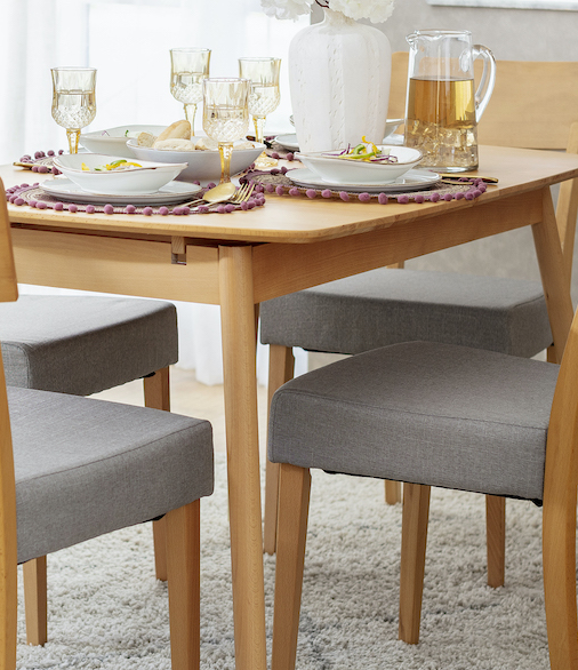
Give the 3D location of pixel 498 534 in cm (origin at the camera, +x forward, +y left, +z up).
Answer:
(258, -35, -33)

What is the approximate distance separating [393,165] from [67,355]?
23.6 inches

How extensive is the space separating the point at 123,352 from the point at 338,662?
1.91 ft

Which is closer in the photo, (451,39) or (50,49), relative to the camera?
(451,39)

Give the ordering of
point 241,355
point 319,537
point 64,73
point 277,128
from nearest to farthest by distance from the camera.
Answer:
point 241,355
point 64,73
point 319,537
point 277,128

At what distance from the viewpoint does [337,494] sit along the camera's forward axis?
3149 mm

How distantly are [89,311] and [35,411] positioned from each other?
565 millimetres

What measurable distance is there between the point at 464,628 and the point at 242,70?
950 mm

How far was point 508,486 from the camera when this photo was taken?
1927 mm

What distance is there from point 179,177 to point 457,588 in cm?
93

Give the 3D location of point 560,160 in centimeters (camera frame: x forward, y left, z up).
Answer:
(243, -43, 28)

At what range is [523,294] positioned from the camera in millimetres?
2654

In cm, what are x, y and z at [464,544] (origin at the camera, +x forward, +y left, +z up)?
(283, -32, -39)

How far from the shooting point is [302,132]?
2278 millimetres

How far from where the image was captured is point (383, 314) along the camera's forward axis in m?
2.62

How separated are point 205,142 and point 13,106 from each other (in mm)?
2003

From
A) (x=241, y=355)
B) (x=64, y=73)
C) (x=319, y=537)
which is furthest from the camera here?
(x=319, y=537)

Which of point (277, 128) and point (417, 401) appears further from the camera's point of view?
point (277, 128)

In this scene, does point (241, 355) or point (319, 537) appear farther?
point (319, 537)

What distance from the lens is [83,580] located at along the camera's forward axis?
264 cm

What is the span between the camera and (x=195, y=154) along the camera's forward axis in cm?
208

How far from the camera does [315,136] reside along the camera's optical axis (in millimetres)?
2264

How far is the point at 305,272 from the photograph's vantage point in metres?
1.90
